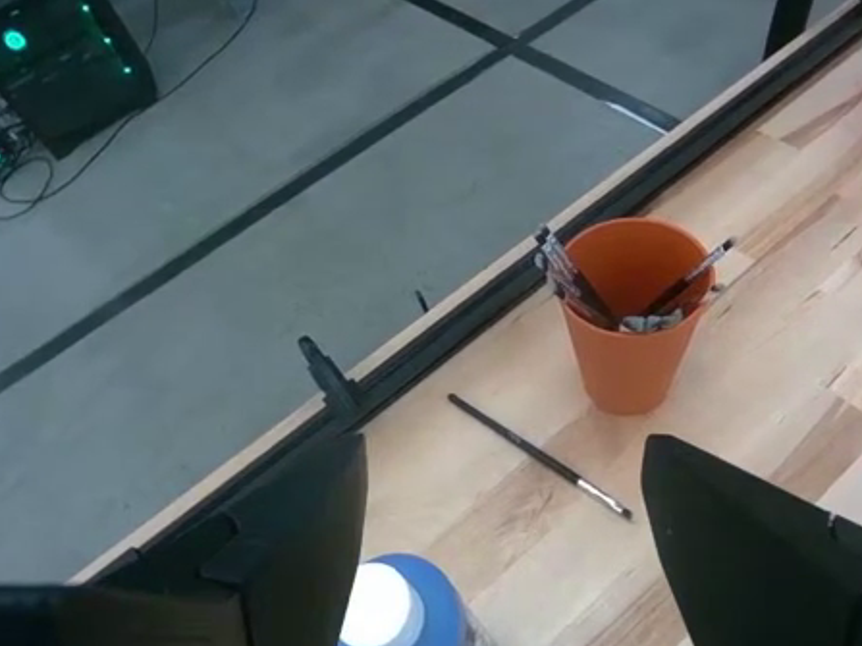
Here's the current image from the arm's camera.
Horizontally, the orange plastic cup is offset from the gripper to the right.
The off-center distance of the blue bottle from the gripper centerline is 1.0 inches left.
To bring the tool in line with the white cap, nudge it left.
The forward distance from the fingertips along the tool axis to the white cap is 2.3 inches.
The blue bottle lies ahead of the gripper tips, along the gripper axis, by 2.7 inches.
